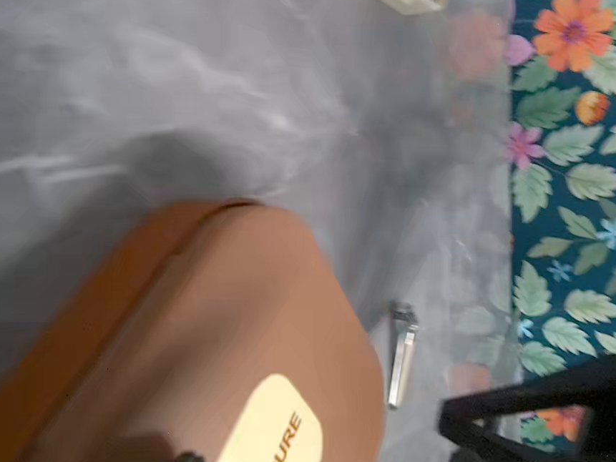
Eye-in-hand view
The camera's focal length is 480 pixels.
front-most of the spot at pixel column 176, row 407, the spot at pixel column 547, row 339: the spot at pixel column 176, row 407
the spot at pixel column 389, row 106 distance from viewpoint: 25.1 cm
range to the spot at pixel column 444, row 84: 33.7 cm
